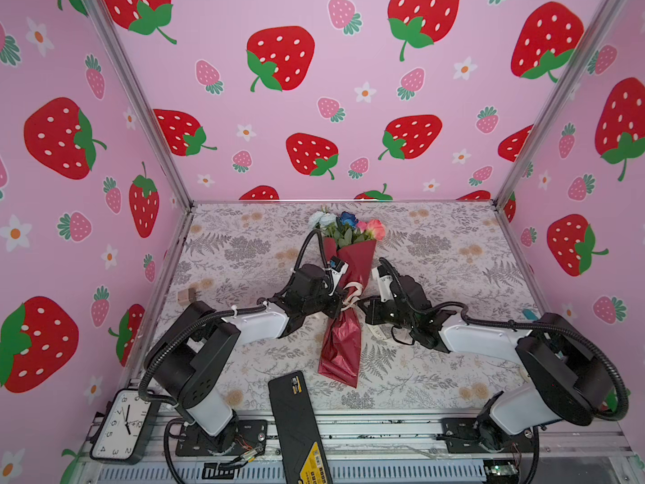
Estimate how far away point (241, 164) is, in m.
1.154
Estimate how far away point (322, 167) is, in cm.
116.3
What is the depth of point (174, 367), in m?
0.461
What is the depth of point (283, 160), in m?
1.143
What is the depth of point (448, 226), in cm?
117.3
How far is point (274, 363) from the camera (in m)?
0.870
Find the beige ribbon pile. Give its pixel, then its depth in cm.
(353, 299), 90.4 cm
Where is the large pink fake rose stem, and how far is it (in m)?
(379, 228), 1.107 m
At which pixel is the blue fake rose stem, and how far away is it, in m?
(347, 218), 1.101 m
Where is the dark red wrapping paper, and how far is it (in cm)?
(341, 361), 82.7 cm
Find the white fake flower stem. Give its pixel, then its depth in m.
(324, 219), 1.105 m
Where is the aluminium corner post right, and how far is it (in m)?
(502, 196), 1.242 m
